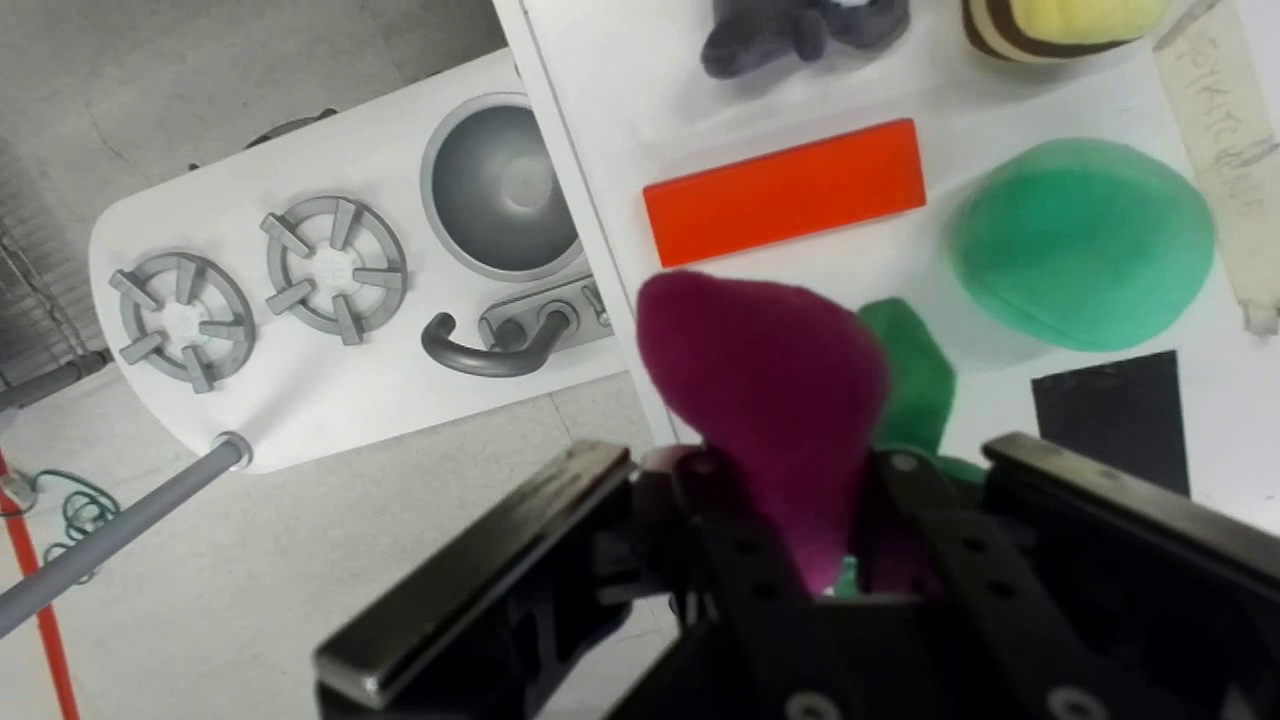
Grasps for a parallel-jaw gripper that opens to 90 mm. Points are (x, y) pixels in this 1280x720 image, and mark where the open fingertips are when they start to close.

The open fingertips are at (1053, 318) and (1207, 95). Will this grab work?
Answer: No

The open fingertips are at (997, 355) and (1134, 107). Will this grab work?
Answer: Yes

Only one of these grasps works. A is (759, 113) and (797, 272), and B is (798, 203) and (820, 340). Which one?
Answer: A

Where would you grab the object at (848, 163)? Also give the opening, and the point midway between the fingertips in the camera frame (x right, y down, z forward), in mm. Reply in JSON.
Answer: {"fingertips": [[760, 122], [790, 265]], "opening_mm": 51, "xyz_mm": [48, -58, 258]}

